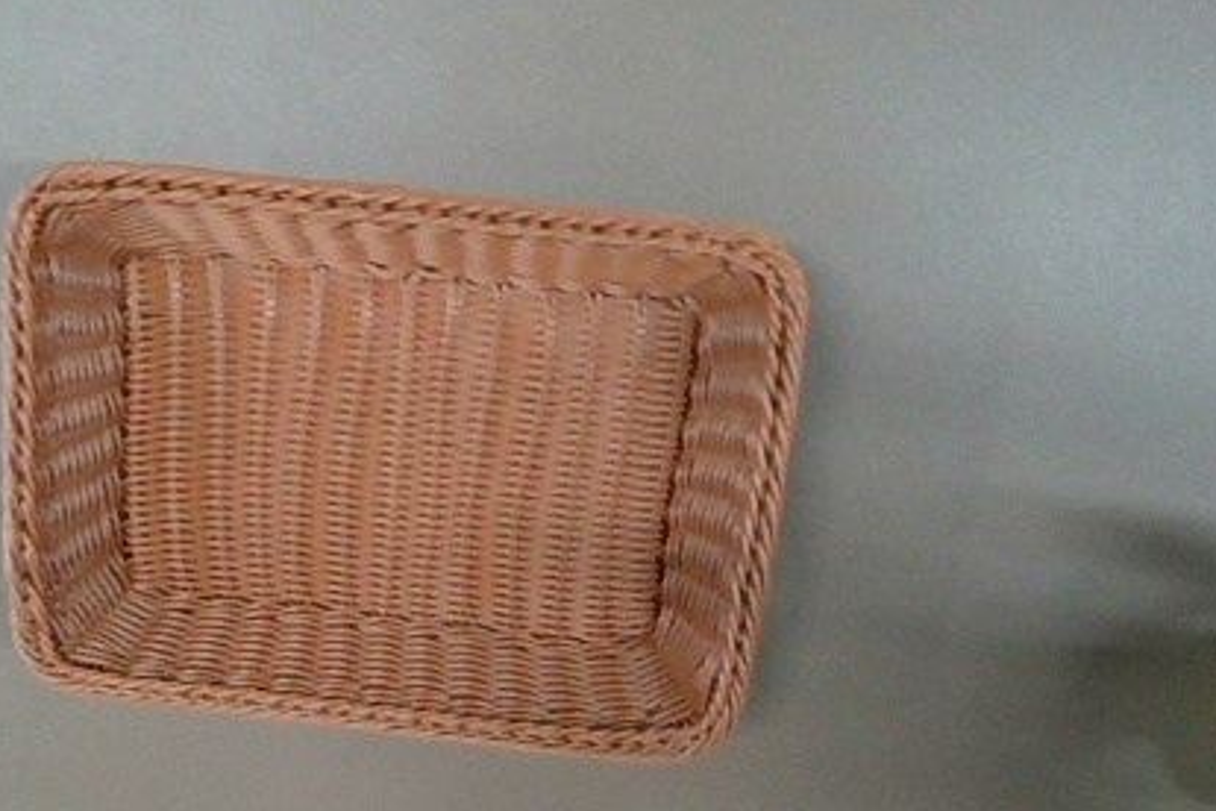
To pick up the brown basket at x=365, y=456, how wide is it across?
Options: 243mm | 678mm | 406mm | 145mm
243mm
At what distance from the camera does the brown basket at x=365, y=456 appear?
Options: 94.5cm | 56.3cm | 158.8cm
56.3cm
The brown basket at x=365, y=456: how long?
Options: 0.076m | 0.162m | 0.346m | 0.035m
0.346m
